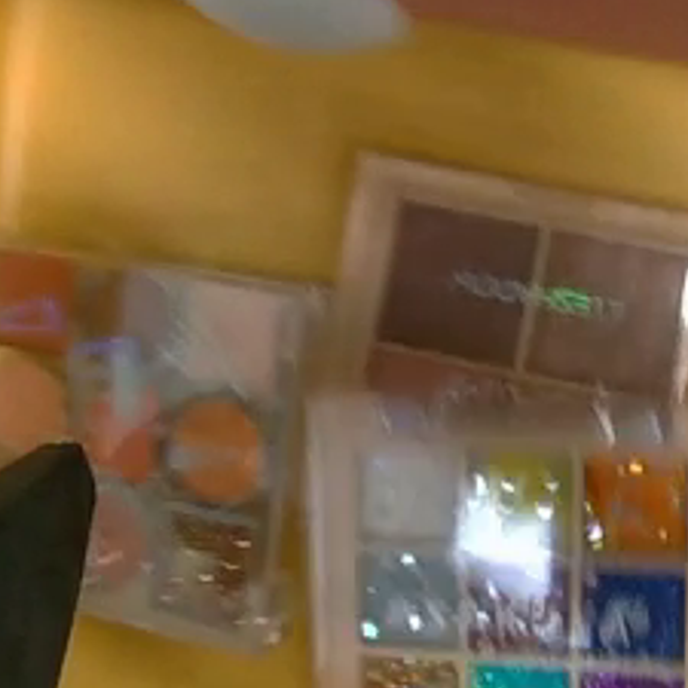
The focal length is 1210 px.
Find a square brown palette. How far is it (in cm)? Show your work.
Location: (490, 288)
Edge pixels: (518, 398), (555, 190)
Span in the image = sqrt((555 - 518)^2 + (398 - 190)^2) = 211 px
Actual span ≈ 3.8 cm
Distance from the camera = focal length * actual span / span in the image = 1210 * 3.8 / 211 = 21.8 cm
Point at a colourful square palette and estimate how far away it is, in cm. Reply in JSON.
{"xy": [518, 585], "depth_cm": 21.4}
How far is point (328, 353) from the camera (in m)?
0.22
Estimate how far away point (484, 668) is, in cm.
21.6
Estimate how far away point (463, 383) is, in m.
0.22
